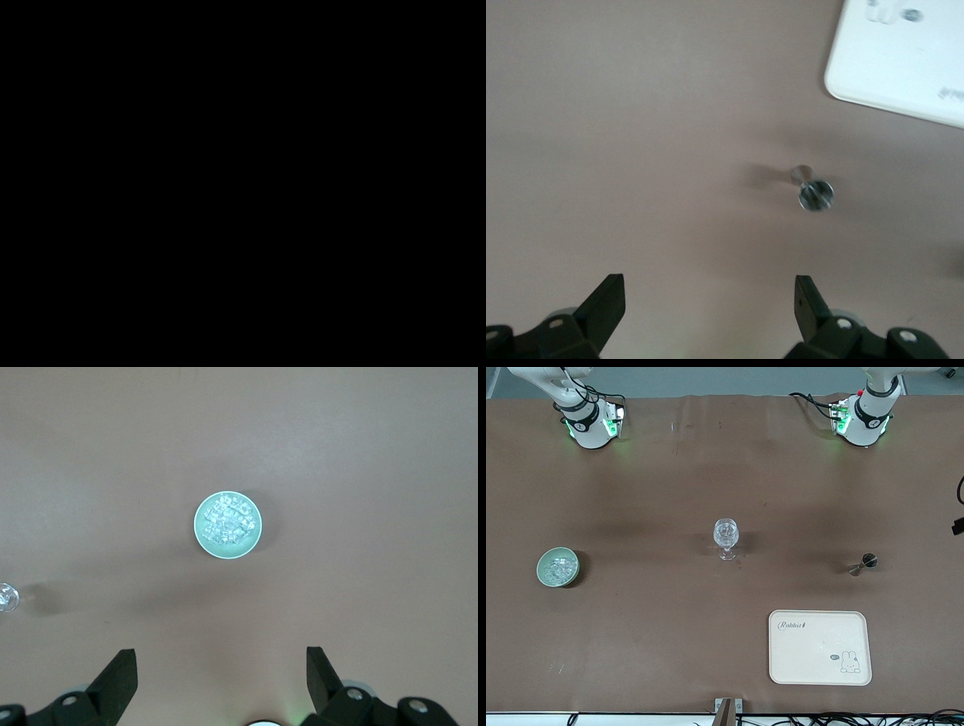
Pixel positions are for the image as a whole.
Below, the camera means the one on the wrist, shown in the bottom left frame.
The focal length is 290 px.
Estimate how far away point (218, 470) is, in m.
0.599
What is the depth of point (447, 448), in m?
0.575
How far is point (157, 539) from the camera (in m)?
0.631
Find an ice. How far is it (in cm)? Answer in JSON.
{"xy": [229, 522], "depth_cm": 58.8}
